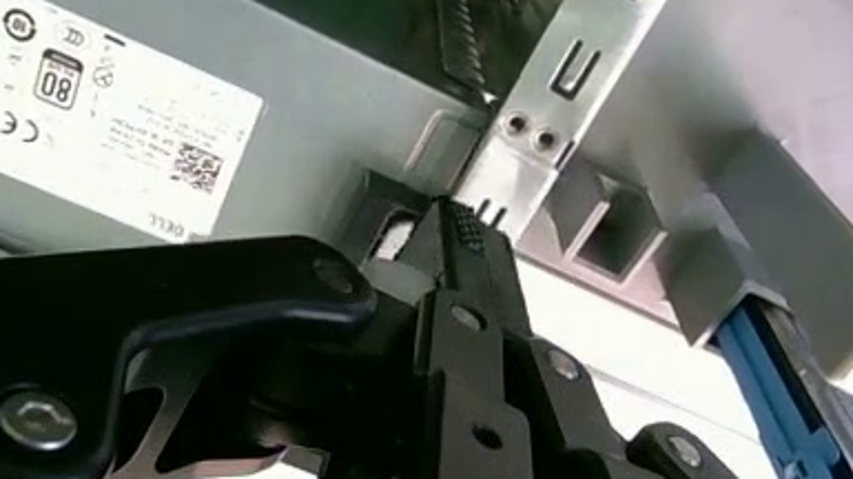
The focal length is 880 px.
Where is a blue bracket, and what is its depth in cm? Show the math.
Pixel: (803, 451)
Endpoints: (767, 447), (821, 421)
Size in the image = √((821 − 767)² + (447 − 421)²) = 60 px
True size ≈ 1.9 cm
Depth = focal length × true size ÷ size in the image = 880 × 1.9 ÷ 60 = 27.9 cm
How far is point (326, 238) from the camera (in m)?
0.206
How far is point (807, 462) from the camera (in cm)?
27.9
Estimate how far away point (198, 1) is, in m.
0.180
